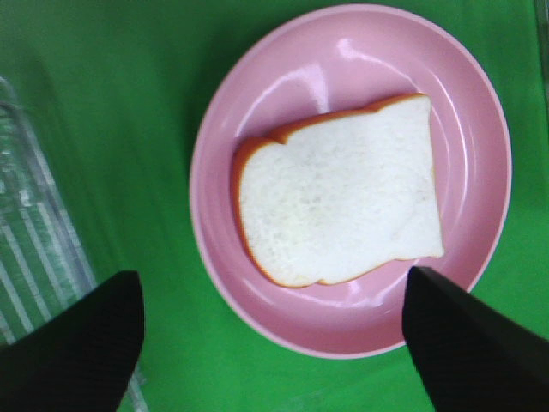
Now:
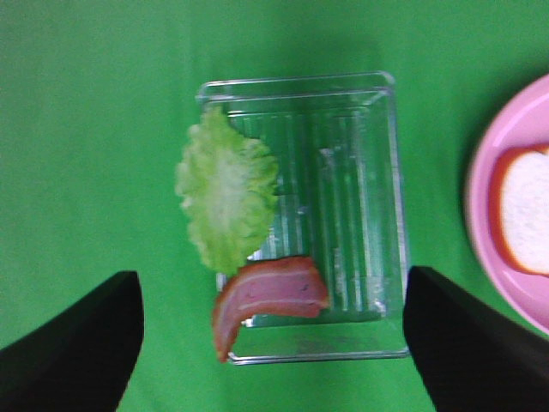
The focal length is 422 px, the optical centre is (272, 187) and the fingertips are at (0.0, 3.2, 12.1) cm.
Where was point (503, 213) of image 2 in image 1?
[247, 229]
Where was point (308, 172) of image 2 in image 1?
out of view
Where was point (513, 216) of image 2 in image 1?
[259, 230]
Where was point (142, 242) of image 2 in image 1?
out of view
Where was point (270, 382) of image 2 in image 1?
out of view
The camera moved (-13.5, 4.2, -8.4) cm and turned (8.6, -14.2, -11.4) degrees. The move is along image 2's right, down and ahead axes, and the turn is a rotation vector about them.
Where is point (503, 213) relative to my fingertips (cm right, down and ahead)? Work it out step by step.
In image 1: (247, 229)
Lens distortion: small
Corrected for the turn = (247, 229) rotated by (-8.6, 14.2, 11.4) degrees = (338, 300)
Shift in x = 338 - 503 = -165 px
Pixels from centre = 338 - 272 = 66 px
Depth = (focal length · move right - pixels from centre · move ahead) / shift = (422 · (-13.5) - 66 · (-8.4)) / (-165) = (-5697 - (-554.4)) / (-165) = -5142.6 / (-165) = 31.2 cm
Right of the camera ≈ 16.9 cm
Down from the camera ≈ 1.9 cm
From the fingertips = (right, down, depth) - fingertips = (16.9, 1.9, 31.2) - (0.0, 3.2, 12.1) = (16.9, -1.3, 19.1) cm
Between the fingers? no
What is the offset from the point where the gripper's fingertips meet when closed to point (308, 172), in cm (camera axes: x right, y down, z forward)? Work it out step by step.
In image 1: out of view, so can't triangulate
Depth by eye ≈ 33.7 cm
Right of the camera = (x - centre x) · depth / focal length = (308 - 272) · 33.7 / 422 = 2.9 cm
Down from the camera = (y - centre y) · depth / focal length = (172 - 187) · 33.7 / 422 = -1.2 cm
From the fingertips = (right, down, depth) - fingertips = (2.9, -1.2, 33.7) - (0.0, 3.2, 12.1) = (2.9, -4.4, 21.6) cm
Between the fingers? no
